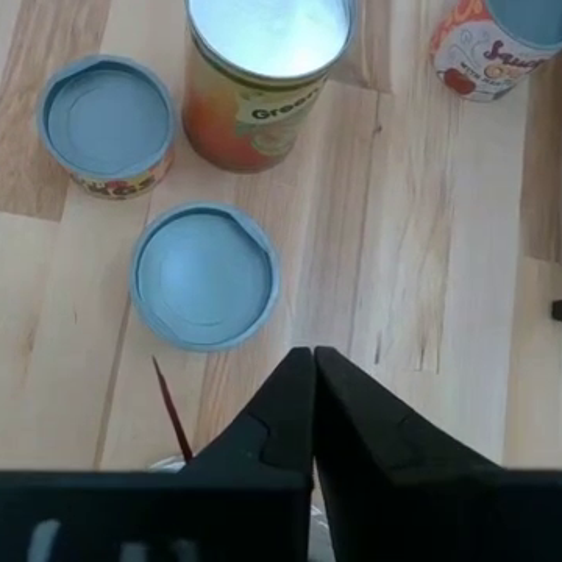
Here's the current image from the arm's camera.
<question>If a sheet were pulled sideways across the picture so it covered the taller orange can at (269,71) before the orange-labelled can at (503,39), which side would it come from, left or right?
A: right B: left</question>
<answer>B</answer>
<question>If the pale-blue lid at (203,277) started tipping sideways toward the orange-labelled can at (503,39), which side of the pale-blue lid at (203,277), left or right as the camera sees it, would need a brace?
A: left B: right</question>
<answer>B</answer>
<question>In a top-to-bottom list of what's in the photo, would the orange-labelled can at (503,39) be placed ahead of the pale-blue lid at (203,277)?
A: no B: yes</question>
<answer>B</answer>
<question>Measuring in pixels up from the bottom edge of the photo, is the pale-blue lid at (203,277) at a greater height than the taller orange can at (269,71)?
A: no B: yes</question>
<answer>A</answer>
